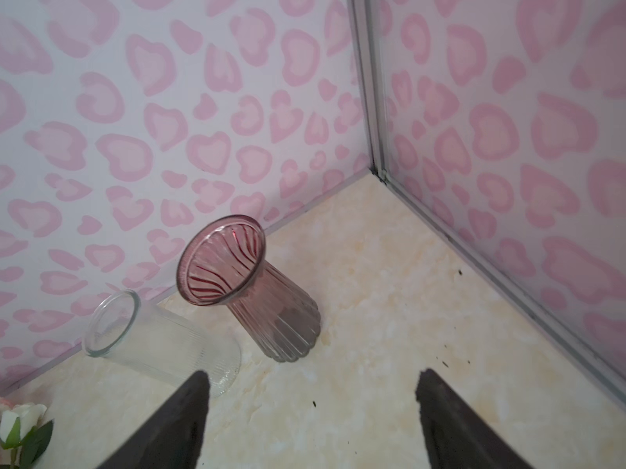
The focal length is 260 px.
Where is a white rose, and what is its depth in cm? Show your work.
Position in the image: (24, 414)
Edges: (7, 410), (30, 429)
Span in pixels = √((30 - 7)² + (429 - 410)²) = 30 px
Real span ≈ 4.8 cm
Depth = focal length · real span / span in pixels = 260 · 4.8 / 30 = 41.6 cm
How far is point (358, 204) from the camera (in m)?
0.525
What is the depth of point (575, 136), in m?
0.249
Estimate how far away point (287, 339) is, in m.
0.350
